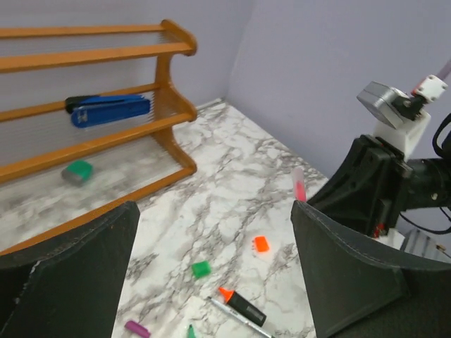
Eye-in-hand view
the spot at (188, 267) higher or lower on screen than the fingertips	lower
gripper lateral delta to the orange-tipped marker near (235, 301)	right: 2.1 centimeters
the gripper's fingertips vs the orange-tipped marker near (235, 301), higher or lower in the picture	higher
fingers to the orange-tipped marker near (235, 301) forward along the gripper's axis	5.9 centimeters
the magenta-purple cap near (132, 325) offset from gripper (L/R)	left: 14.3 centimeters
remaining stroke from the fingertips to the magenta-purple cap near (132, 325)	1.0 centimeters
